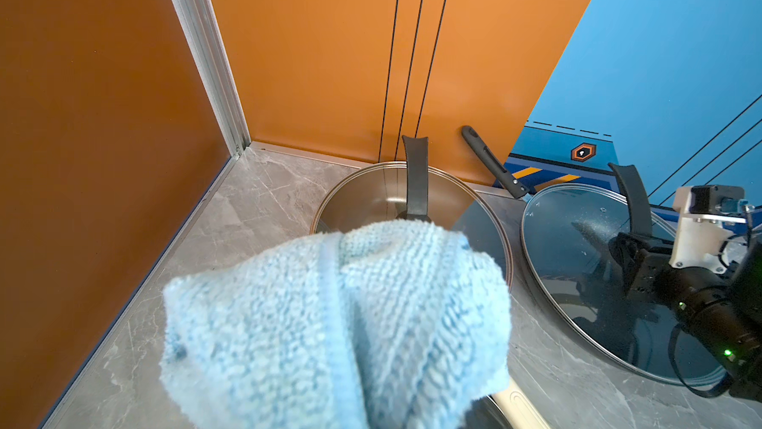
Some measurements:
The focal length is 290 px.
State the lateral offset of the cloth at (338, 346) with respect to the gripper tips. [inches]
0.4 inches left.
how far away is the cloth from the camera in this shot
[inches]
2.6 inches.
